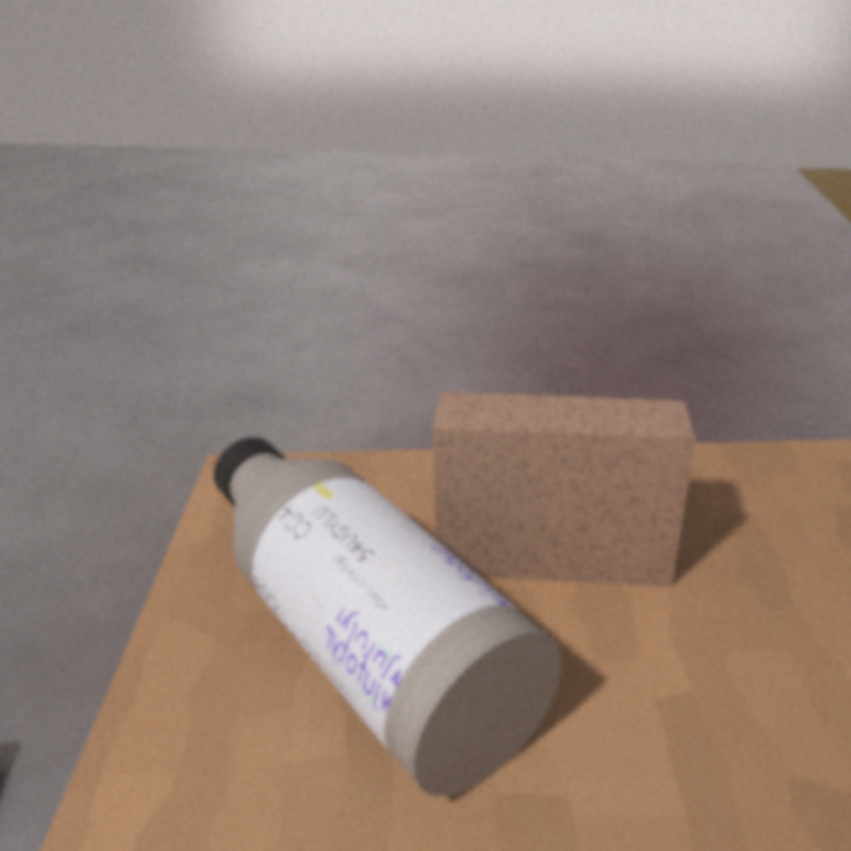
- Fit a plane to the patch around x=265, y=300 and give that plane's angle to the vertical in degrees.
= 90
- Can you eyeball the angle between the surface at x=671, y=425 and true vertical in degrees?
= 89
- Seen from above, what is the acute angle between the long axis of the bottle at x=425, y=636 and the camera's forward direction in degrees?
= 35
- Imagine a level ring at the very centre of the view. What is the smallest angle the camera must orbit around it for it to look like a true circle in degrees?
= 58
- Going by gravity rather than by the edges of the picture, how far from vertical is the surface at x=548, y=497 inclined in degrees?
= 0
